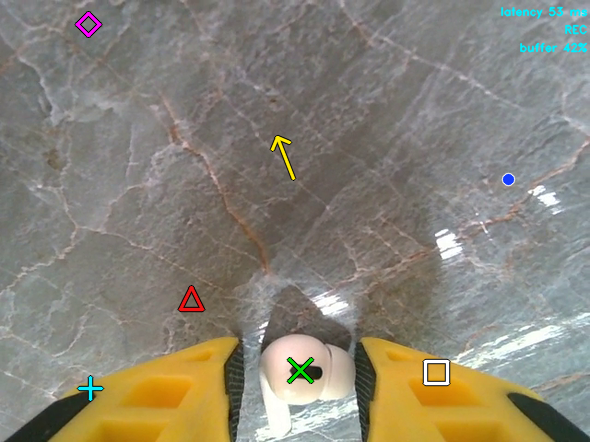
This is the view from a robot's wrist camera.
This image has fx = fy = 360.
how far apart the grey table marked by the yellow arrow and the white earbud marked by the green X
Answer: approximately 5.2 centimeters
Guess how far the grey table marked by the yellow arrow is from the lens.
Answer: approximately 7.1 centimeters
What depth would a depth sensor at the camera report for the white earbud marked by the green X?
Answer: approximately 8.2 centimeters
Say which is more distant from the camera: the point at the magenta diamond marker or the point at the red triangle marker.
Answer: the point at the red triangle marker
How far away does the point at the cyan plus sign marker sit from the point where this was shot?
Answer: approximately 6.5 centimeters
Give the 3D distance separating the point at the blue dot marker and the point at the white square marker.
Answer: approximately 4.1 centimeters
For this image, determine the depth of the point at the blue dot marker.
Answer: approximately 7.3 centimeters
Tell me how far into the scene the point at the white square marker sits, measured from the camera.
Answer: approximately 7.0 centimeters
